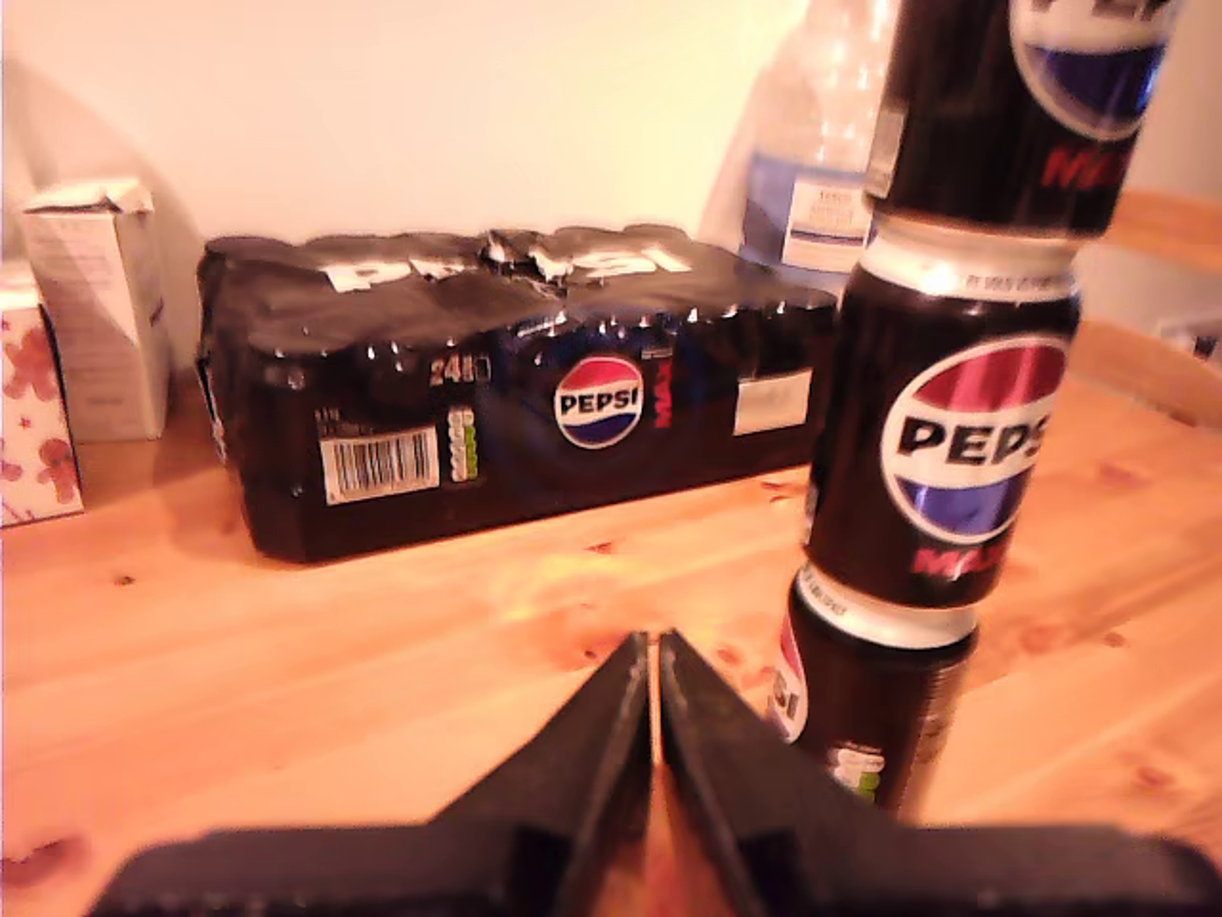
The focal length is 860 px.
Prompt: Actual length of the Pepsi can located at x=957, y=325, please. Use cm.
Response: around 11.2 cm

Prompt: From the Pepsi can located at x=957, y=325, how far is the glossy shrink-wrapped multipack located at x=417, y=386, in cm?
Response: around 30.3 cm

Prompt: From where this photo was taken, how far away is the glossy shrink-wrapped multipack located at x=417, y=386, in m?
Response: around 0.458 m

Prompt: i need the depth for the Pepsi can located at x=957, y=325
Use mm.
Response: around 227 mm

